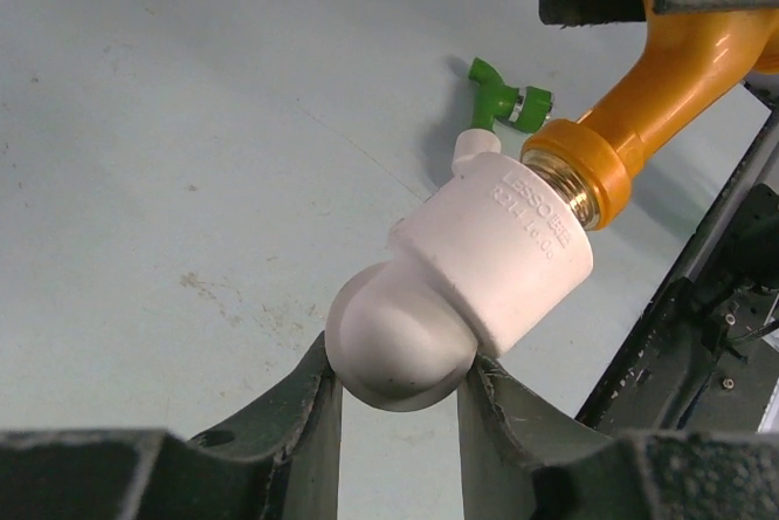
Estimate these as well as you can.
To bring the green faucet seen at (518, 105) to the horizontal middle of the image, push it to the left.
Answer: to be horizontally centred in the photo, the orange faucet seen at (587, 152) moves left.
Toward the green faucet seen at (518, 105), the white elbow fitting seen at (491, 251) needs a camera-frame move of 7.6 cm to the right, 14.8 cm up and 33.8 cm forward.
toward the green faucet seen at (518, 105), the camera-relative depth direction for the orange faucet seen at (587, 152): farther
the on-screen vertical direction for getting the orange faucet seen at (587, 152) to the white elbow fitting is down
